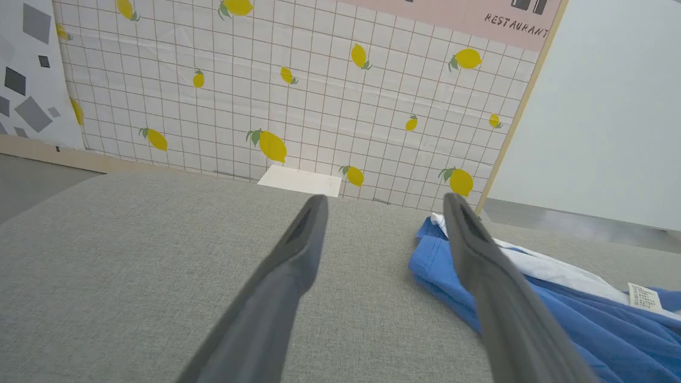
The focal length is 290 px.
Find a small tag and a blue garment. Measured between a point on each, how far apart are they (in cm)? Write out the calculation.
Small tag: at (643, 297), depth ≈ 25.7 cm
Blue garment: at (654, 356), depth ≈ 21.1 cm
Offset across the image ≈ 4.3 cm
Depth offset = 25.7 - 21.1 = 4.6 cm
Total distance = √(offset across the image² + depth offset²) = √(4.3² + 4.6²) = 6.3 cm
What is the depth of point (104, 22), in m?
0.71
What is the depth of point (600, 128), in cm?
101.5
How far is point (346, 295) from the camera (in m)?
0.25
